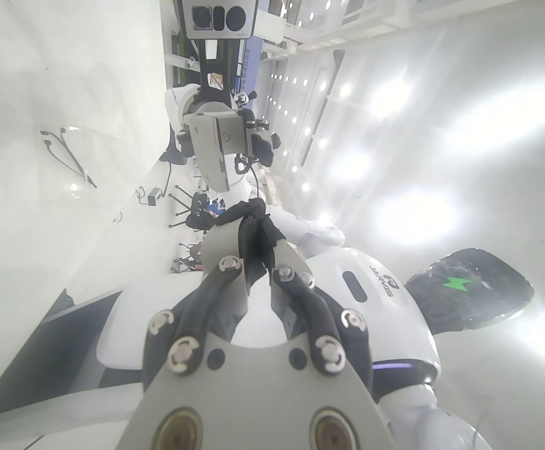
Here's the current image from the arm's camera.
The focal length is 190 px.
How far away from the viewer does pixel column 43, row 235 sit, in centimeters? Approximately 21.8 cm.
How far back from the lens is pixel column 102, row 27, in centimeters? Approximately 28.0 cm.
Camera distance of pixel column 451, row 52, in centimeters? Approximately 321.1 cm.
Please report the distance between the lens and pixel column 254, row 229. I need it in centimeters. Approximately 13.0 cm.
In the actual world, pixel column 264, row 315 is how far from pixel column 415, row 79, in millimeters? Approximately 5243 mm.
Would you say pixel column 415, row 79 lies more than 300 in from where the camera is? No.
